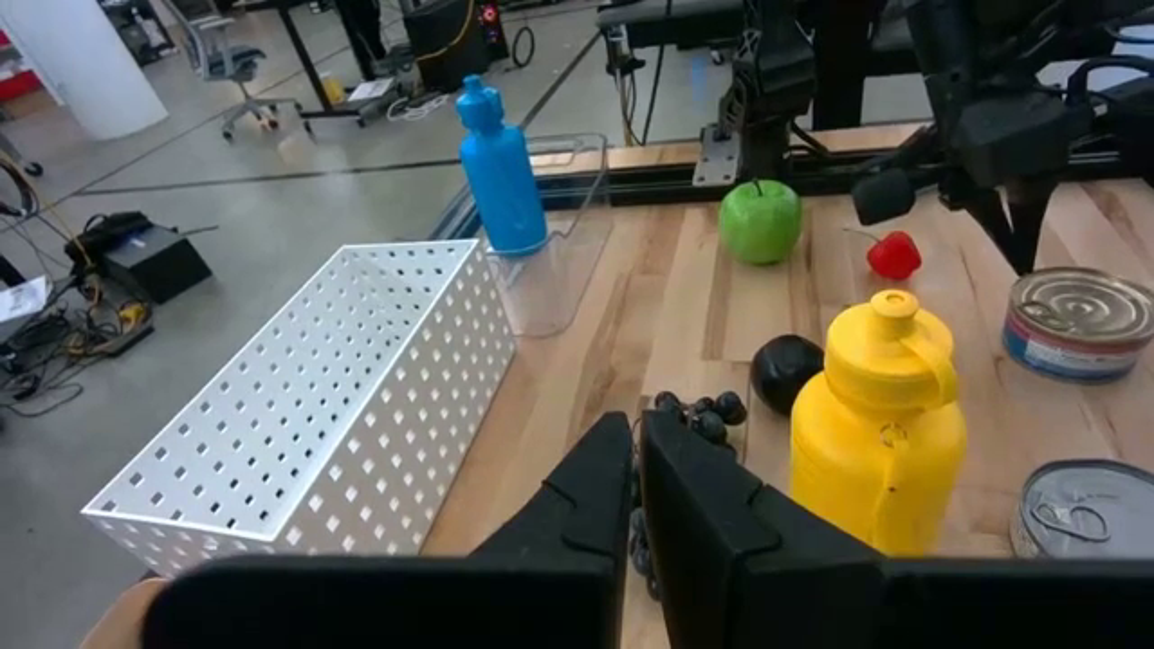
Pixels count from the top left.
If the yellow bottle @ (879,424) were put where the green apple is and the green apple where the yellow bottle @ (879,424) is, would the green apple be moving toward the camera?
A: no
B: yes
B
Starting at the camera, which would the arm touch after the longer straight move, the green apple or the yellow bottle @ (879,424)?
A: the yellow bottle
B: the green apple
B
